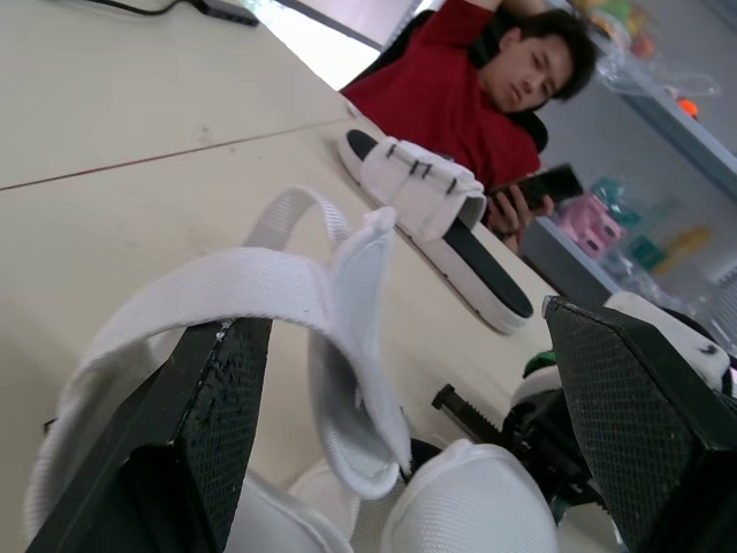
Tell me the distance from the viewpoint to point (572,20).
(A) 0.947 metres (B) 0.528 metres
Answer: A
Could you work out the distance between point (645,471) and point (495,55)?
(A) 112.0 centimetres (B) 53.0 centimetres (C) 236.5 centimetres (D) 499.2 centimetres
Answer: A
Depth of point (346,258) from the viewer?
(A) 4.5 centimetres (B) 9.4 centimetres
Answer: B
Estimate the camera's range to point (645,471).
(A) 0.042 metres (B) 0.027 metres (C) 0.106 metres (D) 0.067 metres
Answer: D
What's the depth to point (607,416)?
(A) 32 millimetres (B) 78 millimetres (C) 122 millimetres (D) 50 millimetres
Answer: B
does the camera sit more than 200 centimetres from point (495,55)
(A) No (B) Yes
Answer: A
